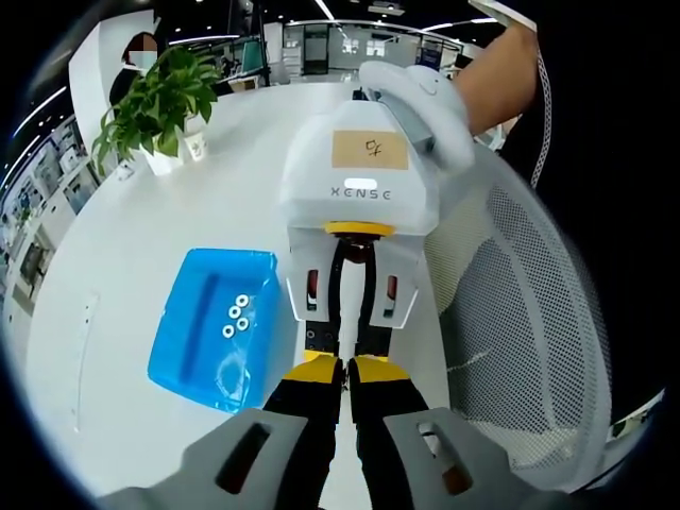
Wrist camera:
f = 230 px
- the surface at (211, 225) observed depth: 33 centimeters.
- which nearer the surface at (325, 368) or the surface at (252, 201): The surface at (325, 368).
- dist the surface at (211, 225) to the surface at (452, 421): 39 centimeters.
- distance camera to the surface at (452, 421): 5 centimeters.
- camera-to-surface at (519, 200) distance: 21 centimeters.
- the surface at (289, 135) observed depth: 55 centimeters.
